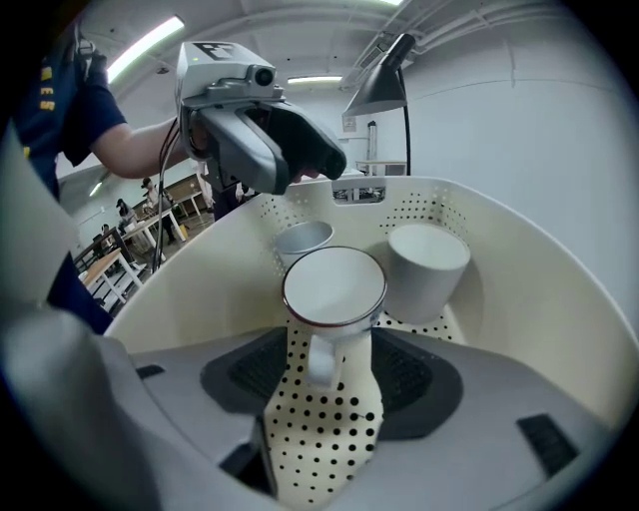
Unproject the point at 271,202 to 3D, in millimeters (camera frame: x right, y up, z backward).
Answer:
(-70, 66, -179)

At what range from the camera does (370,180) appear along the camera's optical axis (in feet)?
0.596

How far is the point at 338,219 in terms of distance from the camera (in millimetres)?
214

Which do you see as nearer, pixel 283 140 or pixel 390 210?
pixel 283 140

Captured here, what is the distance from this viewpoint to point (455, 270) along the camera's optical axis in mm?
102

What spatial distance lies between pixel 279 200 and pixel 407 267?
17.2 cm

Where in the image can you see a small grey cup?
(302, 239)

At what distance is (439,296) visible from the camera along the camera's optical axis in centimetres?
12.4

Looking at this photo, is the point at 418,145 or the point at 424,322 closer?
the point at 424,322

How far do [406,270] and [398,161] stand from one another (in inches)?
150.48

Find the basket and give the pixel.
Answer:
(518,288)

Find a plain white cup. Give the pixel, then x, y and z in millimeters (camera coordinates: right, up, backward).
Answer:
(427, 261), at (85, -7, -112)

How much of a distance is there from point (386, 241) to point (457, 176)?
2.885 m

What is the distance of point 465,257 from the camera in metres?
0.106

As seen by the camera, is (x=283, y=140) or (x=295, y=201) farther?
(x=295, y=201)

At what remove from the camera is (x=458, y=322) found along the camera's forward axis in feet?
0.460

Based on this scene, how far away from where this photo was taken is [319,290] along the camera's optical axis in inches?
4.07

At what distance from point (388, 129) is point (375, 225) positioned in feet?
15.178

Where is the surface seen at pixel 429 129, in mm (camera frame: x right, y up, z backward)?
(1929, 2331, -1981)

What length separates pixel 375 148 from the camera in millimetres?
4004
